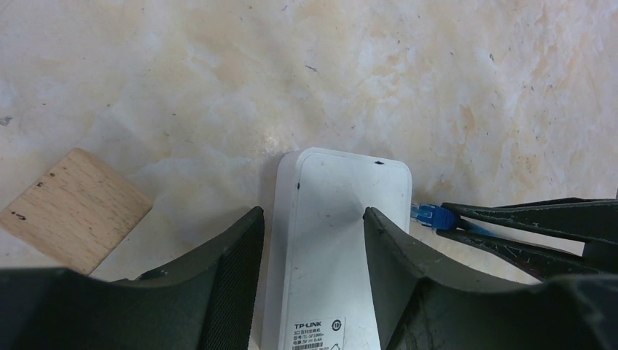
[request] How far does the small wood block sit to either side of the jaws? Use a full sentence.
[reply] The lateral offset of the small wood block from the gripper fingertips is 2.9 in left.
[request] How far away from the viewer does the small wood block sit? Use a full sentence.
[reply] The distance between the camera and the small wood block comes out to 3.8 in.
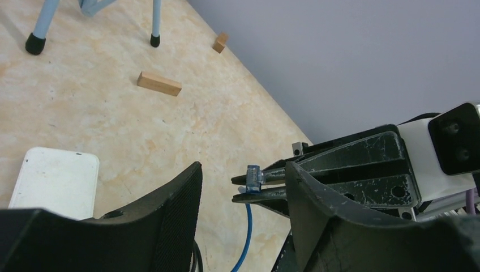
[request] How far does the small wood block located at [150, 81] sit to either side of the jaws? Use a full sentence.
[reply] The lateral offset of the small wood block located at [150, 81] from the gripper fingertips is 6.5 in left.
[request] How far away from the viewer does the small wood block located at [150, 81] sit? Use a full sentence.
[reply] The distance between the camera and the small wood block located at [150, 81] comes out to 17.0 in.
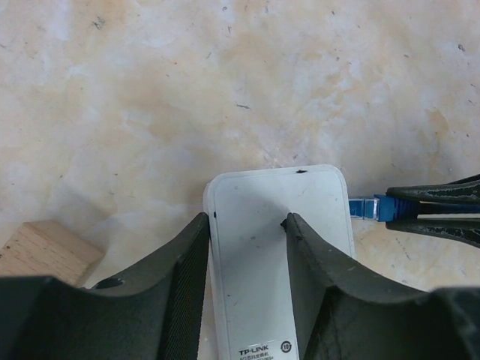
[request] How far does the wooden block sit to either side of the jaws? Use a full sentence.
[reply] The lateral offset of the wooden block from the gripper fingertips is 3.0 in left.
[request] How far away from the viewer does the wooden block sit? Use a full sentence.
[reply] The distance between the camera and the wooden block comes out to 4.8 in.
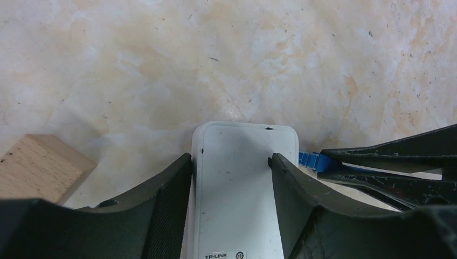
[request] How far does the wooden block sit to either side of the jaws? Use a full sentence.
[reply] The lateral offset of the wooden block from the gripper fingertips is 3.3 in left.
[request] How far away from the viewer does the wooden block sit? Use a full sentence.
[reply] The distance between the camera and the wooden block comes out to 4.1 in.
